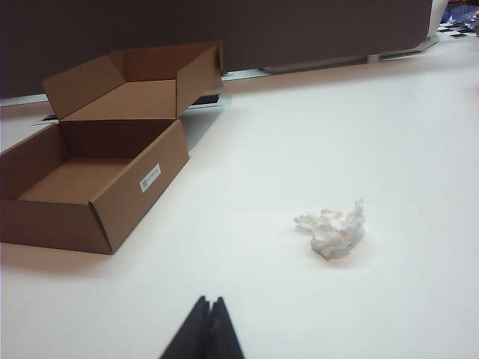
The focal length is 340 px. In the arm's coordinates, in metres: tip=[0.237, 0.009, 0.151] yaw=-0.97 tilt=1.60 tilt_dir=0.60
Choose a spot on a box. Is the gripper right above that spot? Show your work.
Box: at (98, 172)
Spot straight below the gripper: below the picture
Gap right in the picture ~ -0.214 m
Gap up in the picture ~ 0.342 m
Picture right, in the arm's axes = (cos(yaw), sin(yaw)) = (cos(-0.97), sin(-0.97)) = (0.565, -0.825)
Picture up, in the arm's axes = (-sin(yaw), cos(yaw)) = (0.825, 0.565)
Move = gap right * picture right + gap up * picture up = -0.214 * (0.565, -0.825) + 0.342 * (0.825, 0.565) = (0.161, 0.370) m
Target = tip + move = (0.237, 0.009) + (0.161, 0.370) = (0.398, 0.379) m
Length of the move = sqrt(0.161**2 + 0.370**2) = 0.404 m
Lined up (within 0.02 m)? 0.404 >= 0.02, so no
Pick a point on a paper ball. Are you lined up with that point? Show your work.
Paper ball: at (334, 231)
Spot straight below the gripper: below the picture
Gap right in the picture ~ 0.071 m
Gap up in the picture ~ 0.174 m
Picture right, in the arm's axes = (cos(yaw), sin(yaw)) = (cos(-0.97), sin(-0.97)) = (0.565, -0.825)
Picture up, in the arm's axes = (-sin(yaw), cos(yaw)) = (0.825, 0.565)
Move = gap right * picture right + gap up * picture up = 0.071 * (0.565, -0.825) + 0.174 * (0.825, 0.565) = (0.184, 0.040) m
Target = tip + move = (0.237, 0.009) + (0.184, 0.040) = (0.421, 0.049) m
Length of the move = sqrt(0.184**2 + 0.040**2) = 0.188 m
Lined up (within 0.02 m)? 0.188 >= 0.02, so no
